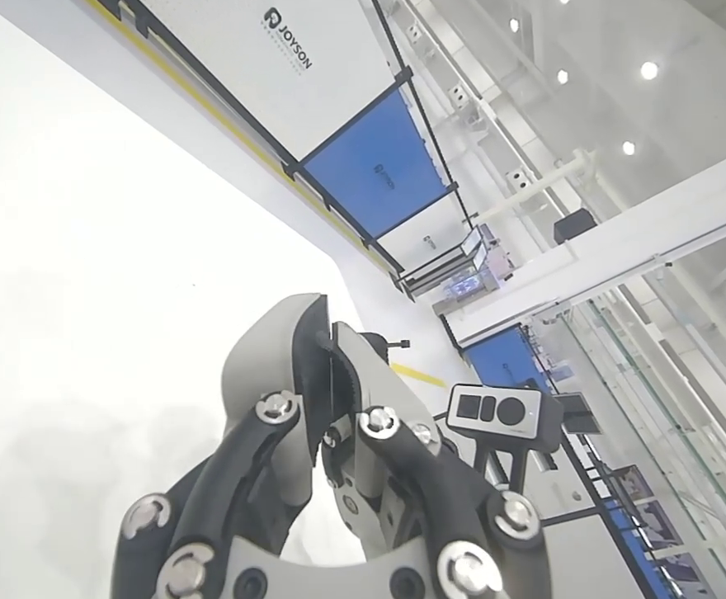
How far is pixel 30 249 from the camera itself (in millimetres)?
214

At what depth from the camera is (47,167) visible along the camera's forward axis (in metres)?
0.248

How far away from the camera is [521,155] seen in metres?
4.200

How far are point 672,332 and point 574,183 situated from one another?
1.757 metres

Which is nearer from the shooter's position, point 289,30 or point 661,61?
point 289,30

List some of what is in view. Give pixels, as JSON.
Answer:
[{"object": "zip tie", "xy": [331, 365]}]

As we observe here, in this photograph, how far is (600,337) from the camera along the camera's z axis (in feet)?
13.277

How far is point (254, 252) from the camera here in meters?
0.482

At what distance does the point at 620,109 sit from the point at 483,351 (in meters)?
2.474

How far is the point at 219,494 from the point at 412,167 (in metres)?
2.905

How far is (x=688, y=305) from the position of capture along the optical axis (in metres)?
3.862

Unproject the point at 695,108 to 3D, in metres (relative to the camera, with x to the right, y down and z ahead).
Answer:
(2.434, -1.415, 3.056)

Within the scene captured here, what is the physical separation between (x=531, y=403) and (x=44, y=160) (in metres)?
0.382

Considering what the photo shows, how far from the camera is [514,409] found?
0.248 metres

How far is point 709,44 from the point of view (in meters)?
2.848

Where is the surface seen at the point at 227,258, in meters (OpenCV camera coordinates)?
(-0.162, -0.047, 0.416)

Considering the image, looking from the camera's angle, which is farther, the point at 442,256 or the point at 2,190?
the point at 442,256

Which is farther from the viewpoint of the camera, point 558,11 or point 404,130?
point 558,11
